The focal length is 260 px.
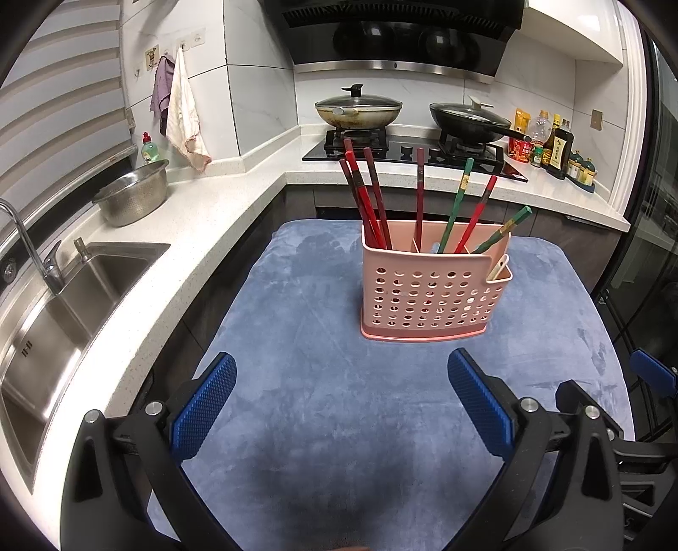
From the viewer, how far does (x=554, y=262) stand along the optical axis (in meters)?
0.44

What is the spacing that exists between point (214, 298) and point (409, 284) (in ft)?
1.21

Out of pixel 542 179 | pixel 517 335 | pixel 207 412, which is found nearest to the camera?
pixel 207 412

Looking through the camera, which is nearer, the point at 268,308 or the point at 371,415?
the point at 371,415

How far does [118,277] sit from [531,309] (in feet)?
2.88

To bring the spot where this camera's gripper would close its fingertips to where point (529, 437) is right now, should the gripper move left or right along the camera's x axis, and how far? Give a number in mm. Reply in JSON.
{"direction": "right", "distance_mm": 51}

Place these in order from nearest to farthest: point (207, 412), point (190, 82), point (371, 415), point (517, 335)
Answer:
point (207, 412), point (371, 415), point (517, 335), point (190, 82)

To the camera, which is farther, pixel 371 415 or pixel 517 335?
pixel 517 335

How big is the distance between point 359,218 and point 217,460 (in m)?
0.72

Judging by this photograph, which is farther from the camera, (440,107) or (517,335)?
(440,107)

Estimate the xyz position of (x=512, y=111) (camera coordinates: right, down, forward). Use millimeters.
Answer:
(836, -791, 865)

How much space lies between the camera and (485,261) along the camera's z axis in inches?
9.56

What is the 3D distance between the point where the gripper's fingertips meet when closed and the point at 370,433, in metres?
0.19

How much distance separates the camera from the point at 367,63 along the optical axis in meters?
0.84

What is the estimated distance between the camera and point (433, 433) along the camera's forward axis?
240mm

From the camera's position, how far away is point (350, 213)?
2.557 ft

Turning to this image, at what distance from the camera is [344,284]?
42.6 centimetres

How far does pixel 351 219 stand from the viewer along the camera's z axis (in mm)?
793

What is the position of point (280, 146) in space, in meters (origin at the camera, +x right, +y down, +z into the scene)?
(-0.238, -0.517, 0.939)

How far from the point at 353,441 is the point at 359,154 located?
2.666ft

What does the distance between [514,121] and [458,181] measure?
764mm

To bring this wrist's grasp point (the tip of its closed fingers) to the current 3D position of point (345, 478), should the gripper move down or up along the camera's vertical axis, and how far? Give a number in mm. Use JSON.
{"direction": "down", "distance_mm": 177}

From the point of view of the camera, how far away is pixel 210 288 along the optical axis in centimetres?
44.3

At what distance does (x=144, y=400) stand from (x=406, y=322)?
37.8 cm

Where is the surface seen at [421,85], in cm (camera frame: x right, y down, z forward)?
(37.2, -85.6, 90.8)

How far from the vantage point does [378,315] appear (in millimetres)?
318

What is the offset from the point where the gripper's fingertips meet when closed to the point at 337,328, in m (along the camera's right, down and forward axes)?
(-0.002, 0.041, 0.232)
